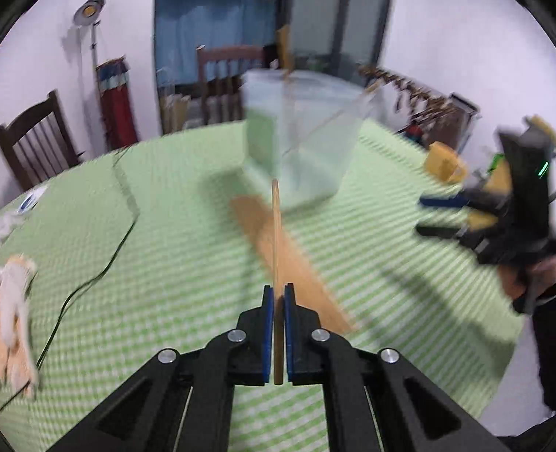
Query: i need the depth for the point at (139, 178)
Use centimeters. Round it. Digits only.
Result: 37
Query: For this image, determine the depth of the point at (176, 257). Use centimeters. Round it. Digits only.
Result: 26
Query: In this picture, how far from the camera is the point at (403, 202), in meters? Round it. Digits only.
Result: 0.39
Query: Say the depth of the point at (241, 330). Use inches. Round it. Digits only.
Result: 3
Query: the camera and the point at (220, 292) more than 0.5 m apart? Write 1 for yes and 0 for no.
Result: 0
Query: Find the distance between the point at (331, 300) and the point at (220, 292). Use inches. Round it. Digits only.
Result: 5
